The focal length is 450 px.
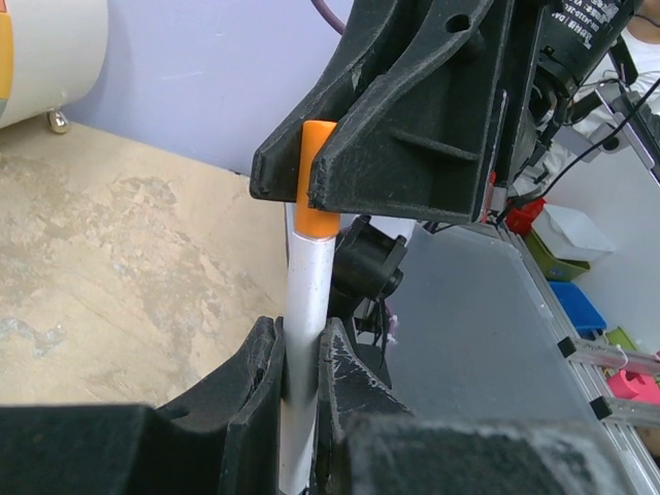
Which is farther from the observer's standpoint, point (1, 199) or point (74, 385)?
point (1, 199)

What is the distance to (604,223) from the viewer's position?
269.8cm

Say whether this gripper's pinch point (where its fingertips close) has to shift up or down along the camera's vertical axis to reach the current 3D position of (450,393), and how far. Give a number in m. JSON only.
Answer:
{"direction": "down", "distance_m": 0.167}

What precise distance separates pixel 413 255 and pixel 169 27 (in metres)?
0.509

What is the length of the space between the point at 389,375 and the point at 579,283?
2616 millimetres

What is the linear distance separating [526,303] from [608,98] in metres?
0.407

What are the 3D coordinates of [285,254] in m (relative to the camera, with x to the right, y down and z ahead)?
(-0.064, 0.010, 0.634)

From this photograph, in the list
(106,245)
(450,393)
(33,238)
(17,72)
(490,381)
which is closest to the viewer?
(17,72)

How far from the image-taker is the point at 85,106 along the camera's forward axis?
2.183 feet

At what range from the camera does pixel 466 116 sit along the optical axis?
15.5 cm

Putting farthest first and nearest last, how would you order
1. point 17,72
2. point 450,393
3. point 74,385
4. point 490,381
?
1. point 490,381
2. point 450,393
3. point 17,72
4. point 74,385

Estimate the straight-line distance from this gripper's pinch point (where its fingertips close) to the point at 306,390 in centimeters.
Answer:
2.8

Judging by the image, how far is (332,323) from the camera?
0.131 metres

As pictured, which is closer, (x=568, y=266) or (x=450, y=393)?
(x=450, y=393)

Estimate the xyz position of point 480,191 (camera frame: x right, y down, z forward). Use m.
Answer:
(0.054, -0.020, 0.159)

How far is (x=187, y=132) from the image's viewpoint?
71.0 centimetres

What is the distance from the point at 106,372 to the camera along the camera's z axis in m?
0.406

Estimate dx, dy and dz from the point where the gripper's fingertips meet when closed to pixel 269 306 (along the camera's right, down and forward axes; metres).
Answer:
(-0.067, 0.048, 0.405)

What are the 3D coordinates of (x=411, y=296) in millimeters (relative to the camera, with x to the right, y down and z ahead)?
(127, 76, 691)

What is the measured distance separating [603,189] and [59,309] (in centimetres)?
306.3

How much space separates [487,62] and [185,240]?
1.579 ft

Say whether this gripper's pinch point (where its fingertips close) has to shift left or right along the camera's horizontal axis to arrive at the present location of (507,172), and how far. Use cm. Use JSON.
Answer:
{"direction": "right", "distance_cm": 7.5}

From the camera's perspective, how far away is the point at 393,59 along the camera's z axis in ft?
0.489

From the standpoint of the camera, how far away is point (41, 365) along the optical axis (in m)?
0.385

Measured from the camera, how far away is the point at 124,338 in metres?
0.437

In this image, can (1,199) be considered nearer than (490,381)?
Yes

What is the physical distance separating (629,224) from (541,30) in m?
2.934
